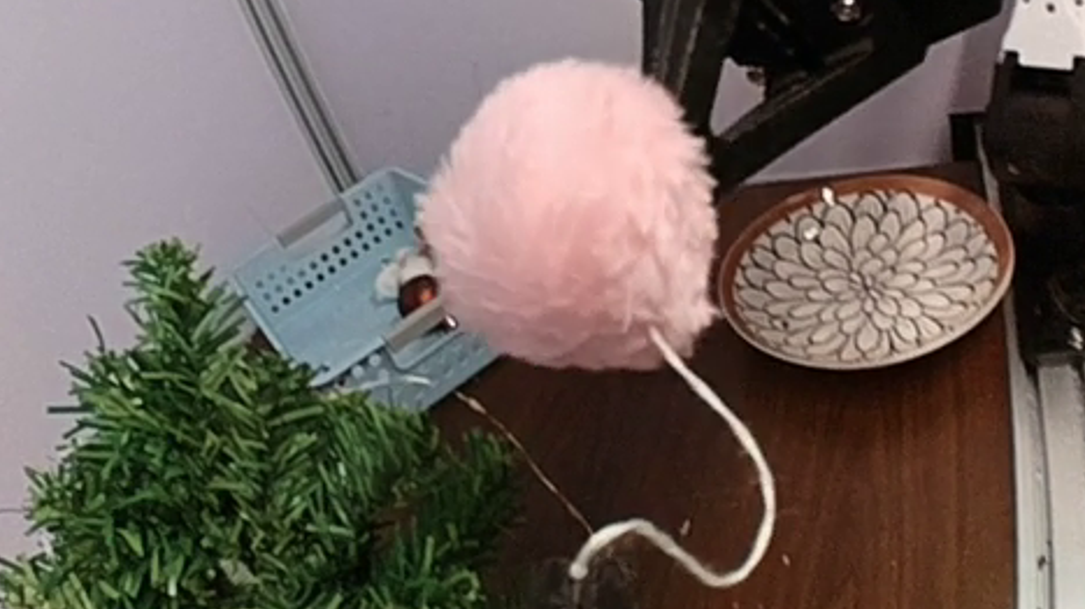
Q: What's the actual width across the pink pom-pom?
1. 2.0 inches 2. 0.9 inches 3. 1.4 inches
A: 1. 2.0 inches
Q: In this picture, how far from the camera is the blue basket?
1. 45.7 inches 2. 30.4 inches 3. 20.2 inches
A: 2. 30.4 inches
